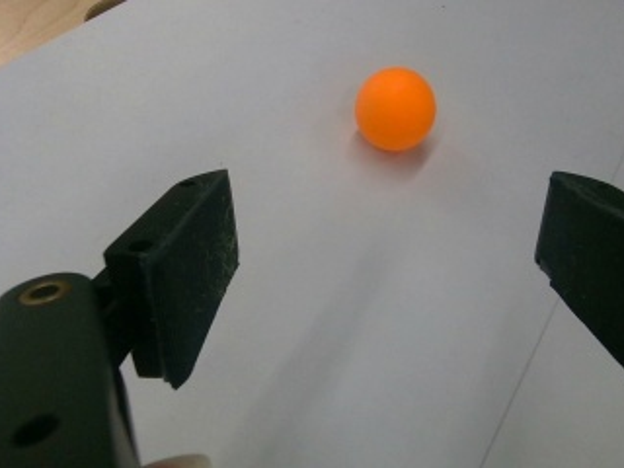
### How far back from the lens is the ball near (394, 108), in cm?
Roughly 19.3 centimeters.

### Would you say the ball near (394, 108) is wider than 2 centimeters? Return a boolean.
True

